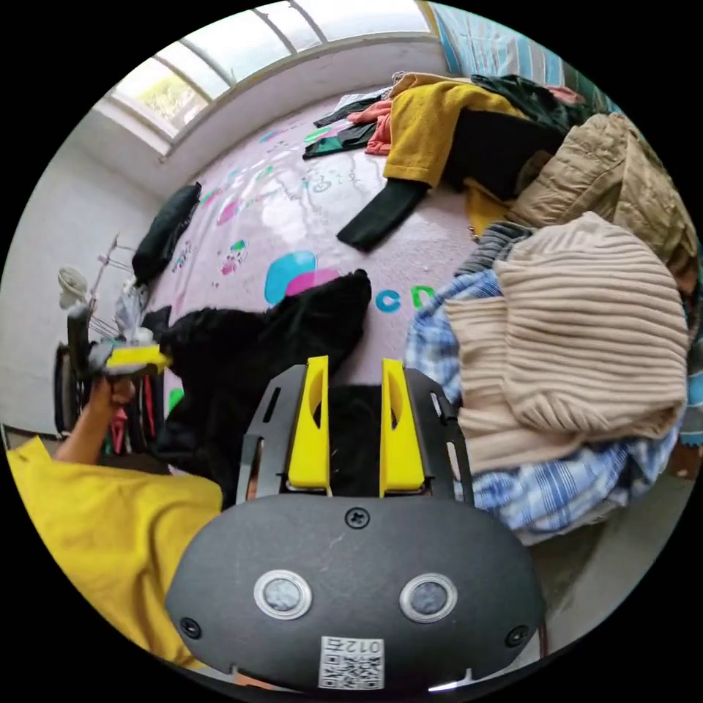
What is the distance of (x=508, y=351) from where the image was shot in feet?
0.730

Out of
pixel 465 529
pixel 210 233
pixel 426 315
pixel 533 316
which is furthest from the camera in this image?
pixel 210 233

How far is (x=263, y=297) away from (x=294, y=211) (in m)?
0.314

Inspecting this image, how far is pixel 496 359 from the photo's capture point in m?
0.242

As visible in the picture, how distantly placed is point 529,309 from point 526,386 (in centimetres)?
9.4

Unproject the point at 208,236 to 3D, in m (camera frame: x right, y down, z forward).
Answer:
(-0.680, -0.573, 0.725)

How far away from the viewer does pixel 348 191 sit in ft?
1.614

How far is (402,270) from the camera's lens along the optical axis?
0.403 m

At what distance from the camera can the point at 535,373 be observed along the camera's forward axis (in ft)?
0.613

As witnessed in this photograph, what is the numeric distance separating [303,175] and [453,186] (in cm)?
54.9

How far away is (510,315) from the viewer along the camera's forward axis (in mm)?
219

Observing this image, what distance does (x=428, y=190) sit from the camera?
0.391 m

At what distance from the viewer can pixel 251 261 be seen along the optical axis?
0.560 m

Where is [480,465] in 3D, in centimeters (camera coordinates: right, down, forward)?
(17.4, 14.6, 22.7)

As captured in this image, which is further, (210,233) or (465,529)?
(210,233)

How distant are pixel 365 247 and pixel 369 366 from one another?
27.1cm

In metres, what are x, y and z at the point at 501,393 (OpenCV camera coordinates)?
(0.200, 0.047, 0.230)

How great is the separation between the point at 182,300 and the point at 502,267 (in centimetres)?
104.2

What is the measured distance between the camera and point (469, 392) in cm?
25.8

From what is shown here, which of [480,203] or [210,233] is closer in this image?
[480,203]

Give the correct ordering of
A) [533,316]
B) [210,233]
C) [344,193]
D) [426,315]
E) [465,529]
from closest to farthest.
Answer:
[465,529], [533,316], [426,315], [344,193], [210,233]

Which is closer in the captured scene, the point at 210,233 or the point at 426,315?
the point at 426,315

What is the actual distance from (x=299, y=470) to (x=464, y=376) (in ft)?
0.879
